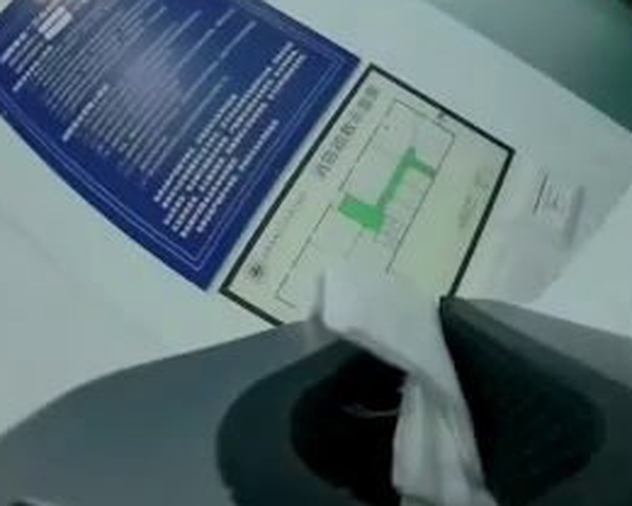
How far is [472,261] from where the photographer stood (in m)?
0.386

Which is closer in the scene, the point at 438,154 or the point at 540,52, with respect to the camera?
the point at 438,154

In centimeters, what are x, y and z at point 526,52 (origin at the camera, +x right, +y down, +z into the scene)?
(55.7, -52.1, 77.5)

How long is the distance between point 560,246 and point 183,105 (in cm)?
46.1

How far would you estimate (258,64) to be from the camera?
1.266ft

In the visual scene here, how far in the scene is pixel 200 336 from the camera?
1.266ft

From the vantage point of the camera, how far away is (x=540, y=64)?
0.776 metres

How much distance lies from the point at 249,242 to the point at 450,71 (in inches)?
12.12

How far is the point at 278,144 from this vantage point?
15.19 inches

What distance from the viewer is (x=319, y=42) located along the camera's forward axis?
0.387 metres

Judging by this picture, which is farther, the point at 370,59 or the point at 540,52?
the point at 540,52

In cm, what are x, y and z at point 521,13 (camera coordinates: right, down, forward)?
(56.8, -66.3, 77.7)

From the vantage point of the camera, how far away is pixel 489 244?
386 mm

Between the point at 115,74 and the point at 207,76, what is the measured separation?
111 mm

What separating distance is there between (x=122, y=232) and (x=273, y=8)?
11.87 inches

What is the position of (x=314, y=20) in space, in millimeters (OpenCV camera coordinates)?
(-15, -273, 390)

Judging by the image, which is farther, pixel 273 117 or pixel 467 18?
pixel 467 18

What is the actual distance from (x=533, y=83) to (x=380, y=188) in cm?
26.5

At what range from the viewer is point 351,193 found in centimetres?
38.7

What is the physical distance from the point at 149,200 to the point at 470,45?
42.5 cm

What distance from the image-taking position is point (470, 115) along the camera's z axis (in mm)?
390
